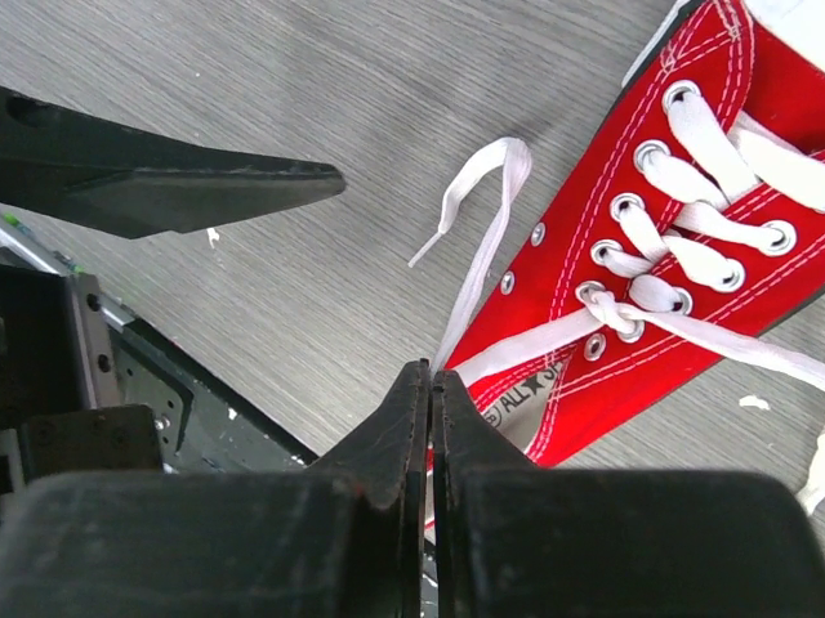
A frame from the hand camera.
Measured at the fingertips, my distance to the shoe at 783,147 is 0.11 meters.
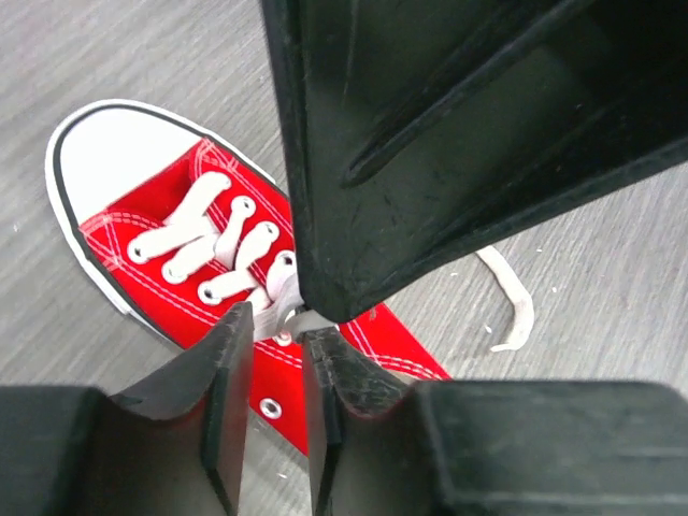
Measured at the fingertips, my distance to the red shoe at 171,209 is 0.07 meters.
